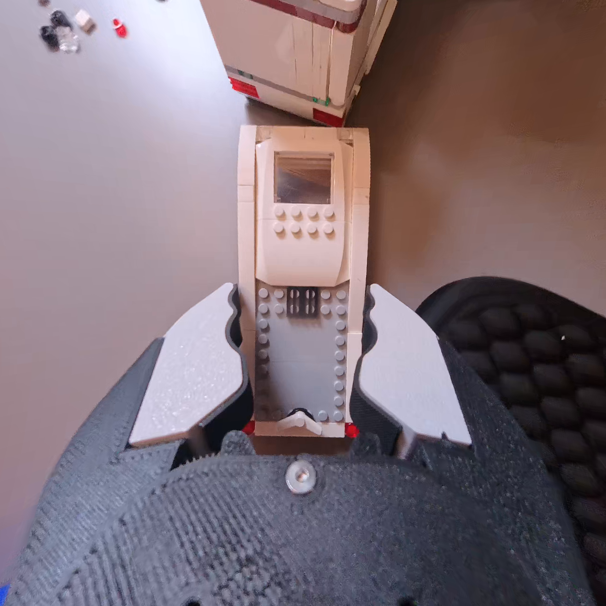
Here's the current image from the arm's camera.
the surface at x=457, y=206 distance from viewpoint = 145 mm.
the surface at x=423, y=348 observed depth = 86 mm.
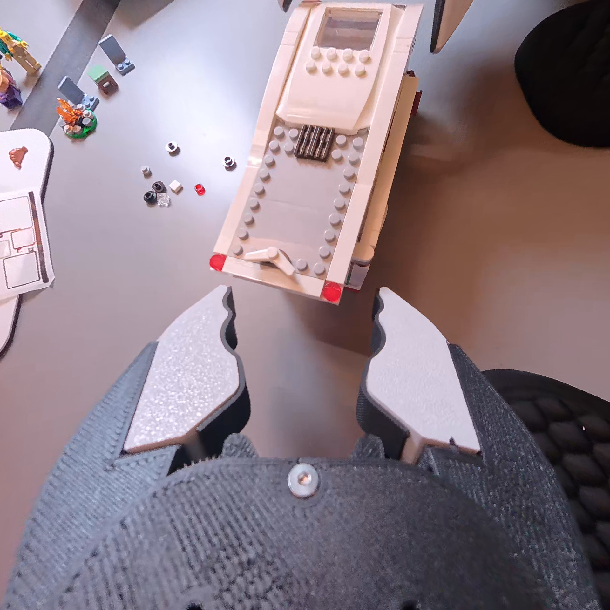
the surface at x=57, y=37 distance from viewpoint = 280 mm.
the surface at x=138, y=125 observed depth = 242 mm.
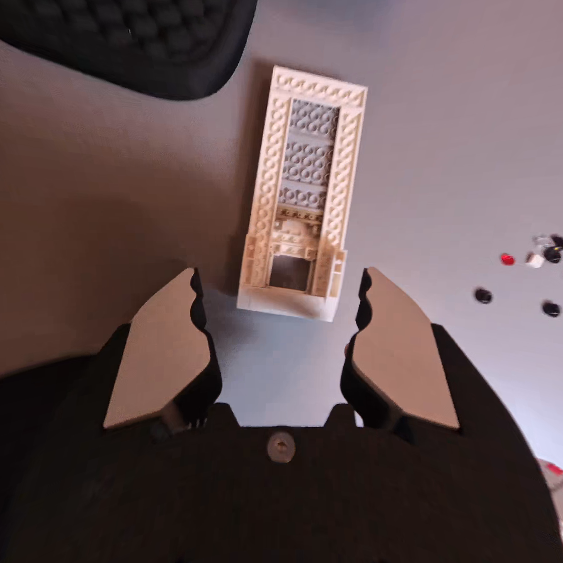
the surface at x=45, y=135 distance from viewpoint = 160 mm.
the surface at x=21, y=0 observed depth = 139 mm.
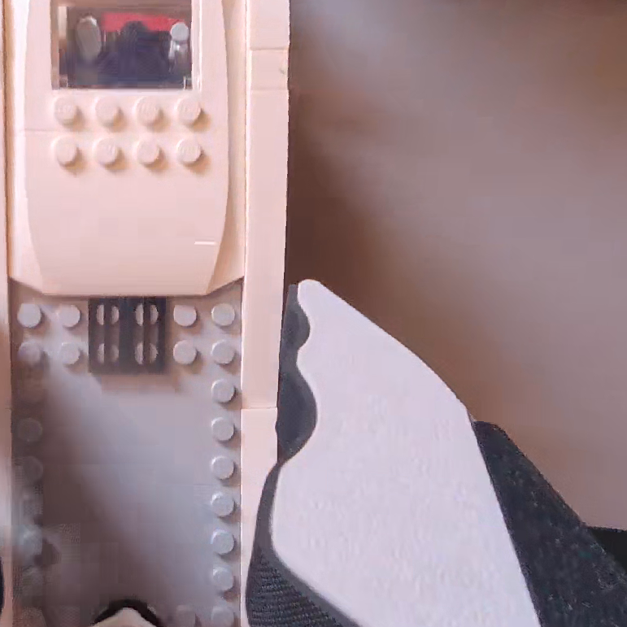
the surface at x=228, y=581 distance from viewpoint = 135 mm.
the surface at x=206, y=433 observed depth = 134 mm.
